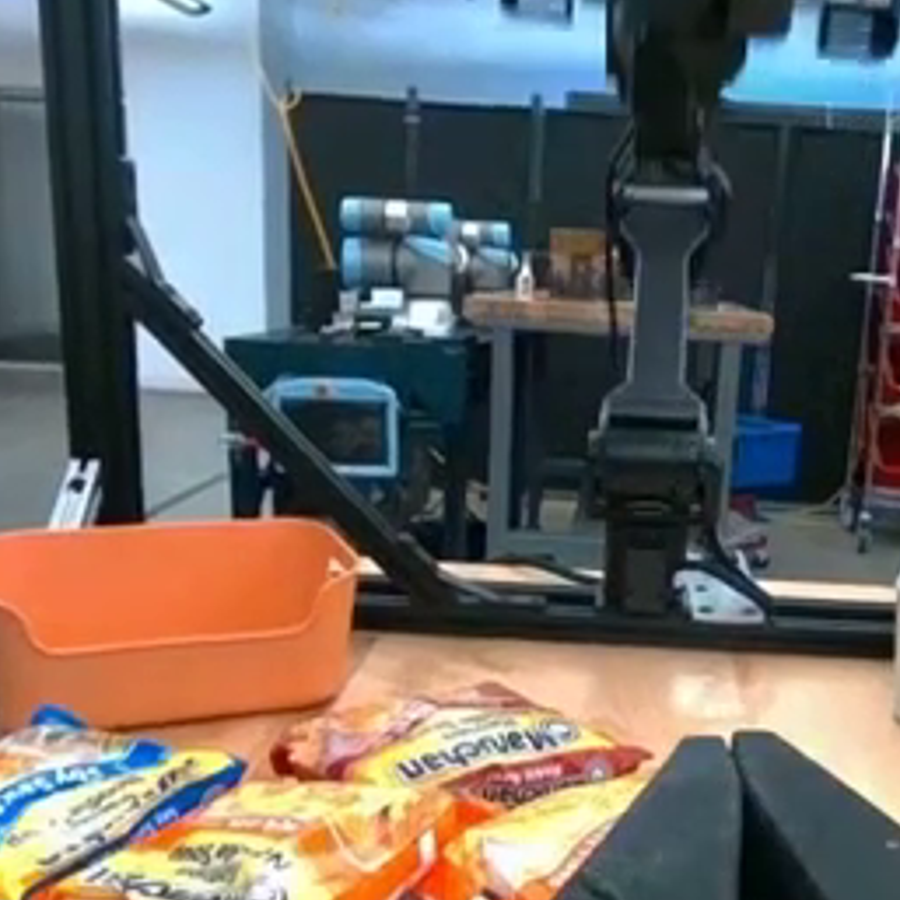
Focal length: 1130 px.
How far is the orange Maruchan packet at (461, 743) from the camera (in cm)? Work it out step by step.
True span ≈ 15.0 cm
Edges: (321, 714), (619, 776)
Span in the image = √((619 − 321)² + (776 − 714)²) = 304 px
Distance from the camera = focal length × true span / span in the image = 1130 × 15.0 / 304 = 55.8 cm
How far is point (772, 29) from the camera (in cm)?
50.4
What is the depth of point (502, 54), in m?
5.14
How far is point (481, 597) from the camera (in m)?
0.76
